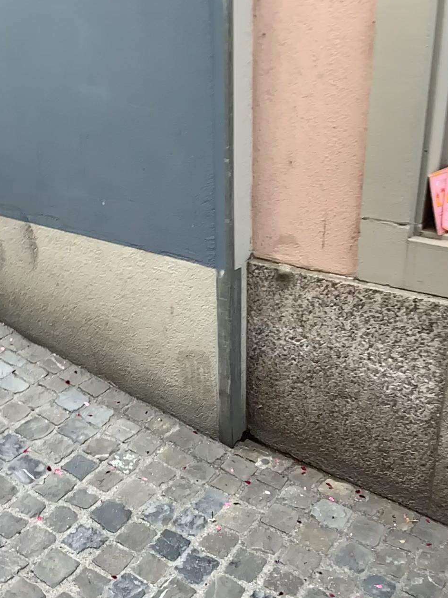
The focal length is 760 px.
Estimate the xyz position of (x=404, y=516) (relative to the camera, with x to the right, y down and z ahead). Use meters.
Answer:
(0.52, 0.63, 2.17)

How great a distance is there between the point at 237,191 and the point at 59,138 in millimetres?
632

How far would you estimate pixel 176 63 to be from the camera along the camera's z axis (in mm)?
2026

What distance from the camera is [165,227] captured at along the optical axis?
225 centimetres

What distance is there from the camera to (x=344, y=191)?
2006 mm

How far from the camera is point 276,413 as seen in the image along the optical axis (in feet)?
7.68

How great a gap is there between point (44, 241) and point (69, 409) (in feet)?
1.87

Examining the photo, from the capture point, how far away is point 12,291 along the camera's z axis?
2775 mm

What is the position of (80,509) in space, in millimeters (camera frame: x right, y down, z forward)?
(-403, 589, 2103)

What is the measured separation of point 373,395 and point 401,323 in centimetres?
24

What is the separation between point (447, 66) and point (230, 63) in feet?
1.78

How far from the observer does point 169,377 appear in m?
2.45

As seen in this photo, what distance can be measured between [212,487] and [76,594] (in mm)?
534

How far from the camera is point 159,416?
2489 millimetres

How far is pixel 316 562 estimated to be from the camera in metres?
1.99

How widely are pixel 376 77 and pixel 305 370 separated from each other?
853 millimetres

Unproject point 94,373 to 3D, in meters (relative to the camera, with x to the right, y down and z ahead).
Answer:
(-0.45, 0.26, 2.65)

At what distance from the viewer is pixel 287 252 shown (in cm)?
216
